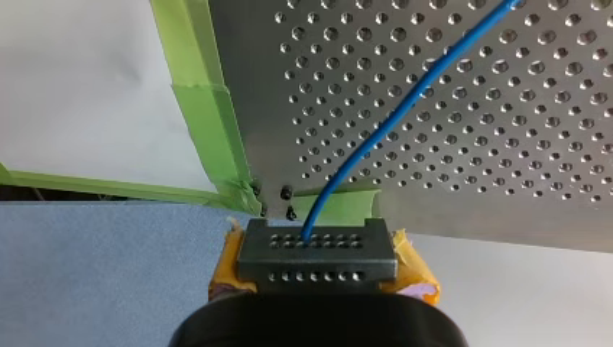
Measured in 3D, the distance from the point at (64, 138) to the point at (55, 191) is 11.2 cm.
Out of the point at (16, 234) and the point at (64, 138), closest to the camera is the point at (64, 138).
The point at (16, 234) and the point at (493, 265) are 52.4 cm apart.
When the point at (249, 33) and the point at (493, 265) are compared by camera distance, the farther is the point at (493, 265).
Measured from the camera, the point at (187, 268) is 53.7 cm away.
